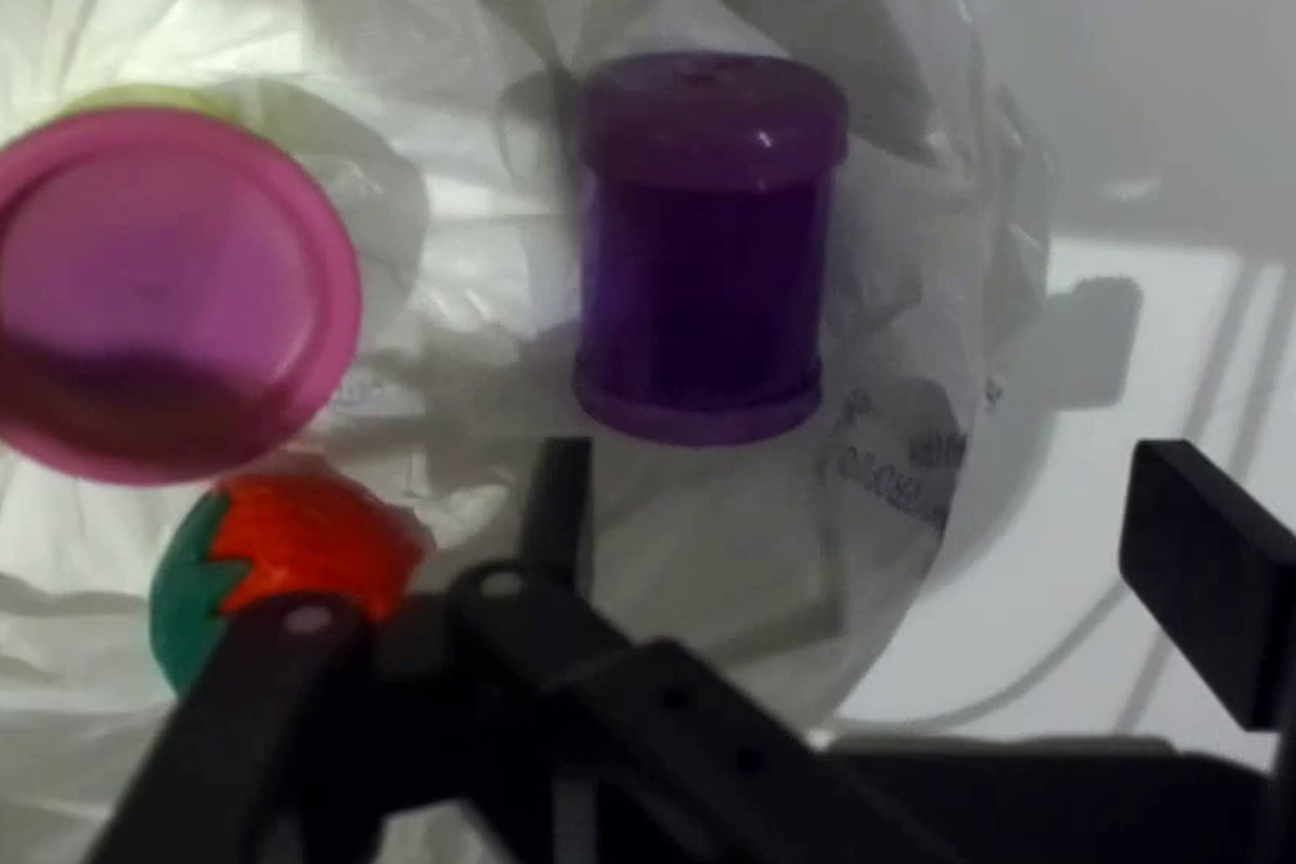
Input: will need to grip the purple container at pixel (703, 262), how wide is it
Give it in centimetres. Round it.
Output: 4 centimeters
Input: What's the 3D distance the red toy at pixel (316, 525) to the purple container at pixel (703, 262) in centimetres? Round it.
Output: 8 centimeters
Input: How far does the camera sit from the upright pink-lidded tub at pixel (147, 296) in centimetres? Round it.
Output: 15 centimeters
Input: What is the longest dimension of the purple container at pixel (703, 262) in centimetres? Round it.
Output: 7 centimeters
